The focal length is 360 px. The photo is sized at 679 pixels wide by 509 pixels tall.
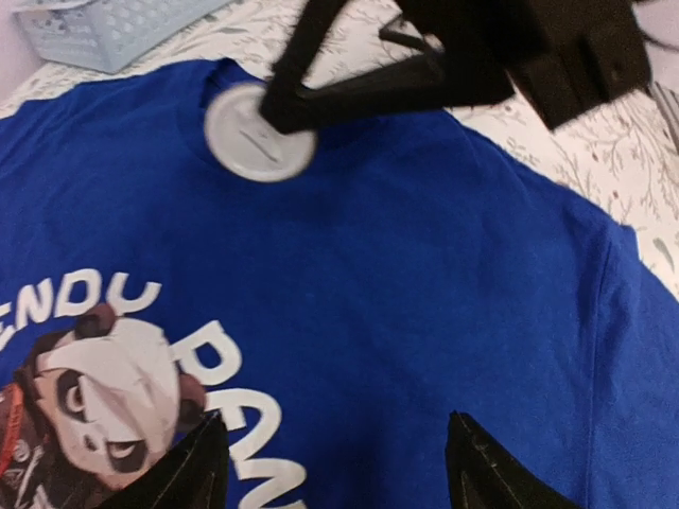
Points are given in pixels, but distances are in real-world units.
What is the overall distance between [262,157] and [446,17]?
84 millimetres

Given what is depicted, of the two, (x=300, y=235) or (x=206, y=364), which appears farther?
(x=300, y=235)

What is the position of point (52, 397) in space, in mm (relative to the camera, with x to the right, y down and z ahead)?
(-133, 69, 123)

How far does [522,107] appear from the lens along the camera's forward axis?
244 mm

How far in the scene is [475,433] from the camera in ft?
0.255

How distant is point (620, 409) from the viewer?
12.3 centimetres

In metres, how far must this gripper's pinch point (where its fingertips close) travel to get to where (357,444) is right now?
0.037

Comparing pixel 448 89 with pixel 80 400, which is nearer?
pixel 448 89

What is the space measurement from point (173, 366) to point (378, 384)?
0.085 metres

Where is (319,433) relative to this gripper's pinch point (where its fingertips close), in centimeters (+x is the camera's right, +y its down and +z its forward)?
(-0.7, 1.8, 3.2)

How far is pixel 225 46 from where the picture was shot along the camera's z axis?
283 mm

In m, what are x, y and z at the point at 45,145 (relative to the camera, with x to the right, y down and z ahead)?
(-0.228, -0.081, 0.212)

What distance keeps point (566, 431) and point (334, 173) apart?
0.169 meters

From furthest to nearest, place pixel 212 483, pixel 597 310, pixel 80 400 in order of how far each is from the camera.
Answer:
pixel 597 310 > pixel 80 400 > pixel 212 483

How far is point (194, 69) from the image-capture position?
24.6 centimetres

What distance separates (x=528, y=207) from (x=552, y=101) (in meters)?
0.136

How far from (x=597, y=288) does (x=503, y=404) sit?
87 mm

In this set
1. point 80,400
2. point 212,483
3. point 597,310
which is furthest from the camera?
point 597,310

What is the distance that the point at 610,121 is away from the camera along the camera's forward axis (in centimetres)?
25.0

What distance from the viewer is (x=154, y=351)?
0.457 ft

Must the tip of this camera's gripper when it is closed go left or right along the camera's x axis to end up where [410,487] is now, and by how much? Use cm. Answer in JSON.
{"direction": "right", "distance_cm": 2.7}

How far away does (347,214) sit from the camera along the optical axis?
17.6 cm

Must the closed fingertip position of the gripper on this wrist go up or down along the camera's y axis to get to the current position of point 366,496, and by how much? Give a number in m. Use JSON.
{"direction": "down", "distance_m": 0.040}

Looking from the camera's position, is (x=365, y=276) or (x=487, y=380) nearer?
(x=487, y=380)

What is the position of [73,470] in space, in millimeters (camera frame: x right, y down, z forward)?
(-114, 96, 108)

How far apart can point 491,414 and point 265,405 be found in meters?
0.091

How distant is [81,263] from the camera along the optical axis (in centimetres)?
16.1
